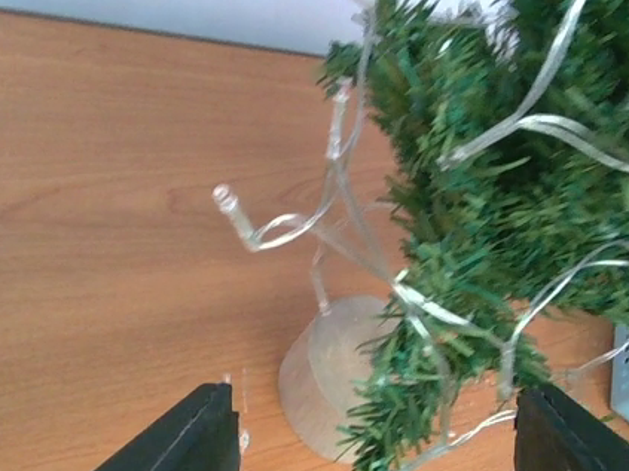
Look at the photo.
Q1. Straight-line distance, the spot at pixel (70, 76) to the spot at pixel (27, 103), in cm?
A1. 4.7 cm

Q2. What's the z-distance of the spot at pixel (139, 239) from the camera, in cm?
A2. 40.6 cm

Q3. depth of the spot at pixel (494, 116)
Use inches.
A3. 6.7 in

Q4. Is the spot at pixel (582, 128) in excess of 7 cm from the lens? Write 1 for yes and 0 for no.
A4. 1

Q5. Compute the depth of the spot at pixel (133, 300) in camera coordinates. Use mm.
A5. 377 mm

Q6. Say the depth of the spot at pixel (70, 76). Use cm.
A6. 47.2 cm

